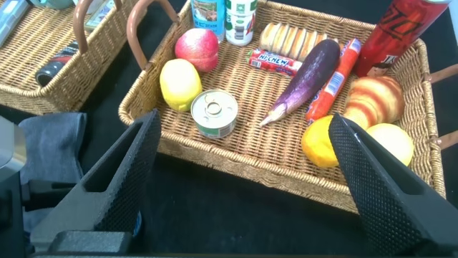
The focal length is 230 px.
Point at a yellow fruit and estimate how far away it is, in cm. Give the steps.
Pixel: (180, 82)
Opposite edges: (174, 59), (187, 110)
Apparent span = sqrt((187 - 174)**2 + (110 - 59)**2) = 53 px
Real span ~ 7.8 cm
Depth = focal length * real span / apparent span = 230 * 7.8 / 53 = 33.8 cm
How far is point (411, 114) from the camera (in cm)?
34.2
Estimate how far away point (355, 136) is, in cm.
10.3
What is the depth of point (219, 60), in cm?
42.9
